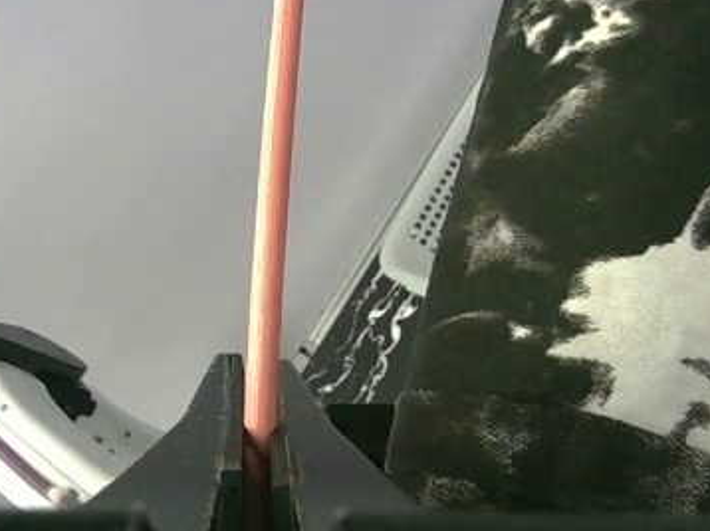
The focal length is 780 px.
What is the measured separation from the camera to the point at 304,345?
1001 millimetres

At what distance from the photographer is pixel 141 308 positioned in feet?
2.992

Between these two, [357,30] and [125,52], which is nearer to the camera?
[125,52]

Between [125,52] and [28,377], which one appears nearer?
[28,377]

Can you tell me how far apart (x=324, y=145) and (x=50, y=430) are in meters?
0.633

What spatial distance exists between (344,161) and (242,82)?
0.587 feet

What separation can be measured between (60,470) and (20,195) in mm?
445

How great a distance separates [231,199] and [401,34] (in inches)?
12.14

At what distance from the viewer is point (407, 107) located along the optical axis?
1046 millimetres

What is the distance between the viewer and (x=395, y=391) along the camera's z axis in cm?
83.3

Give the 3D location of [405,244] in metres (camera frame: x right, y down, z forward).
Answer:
(0.048, -0.021, 0.789)

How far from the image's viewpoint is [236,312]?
3.240ft

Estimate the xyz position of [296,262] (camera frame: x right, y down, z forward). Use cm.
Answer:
(-7.9, -0.4, 101.6)

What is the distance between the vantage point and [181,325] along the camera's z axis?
0.949 meters

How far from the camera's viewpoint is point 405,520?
3.4 cm

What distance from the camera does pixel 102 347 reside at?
89.7 centimetres

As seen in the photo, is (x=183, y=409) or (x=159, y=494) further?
(x=183, y=409)

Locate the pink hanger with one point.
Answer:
(284,84)
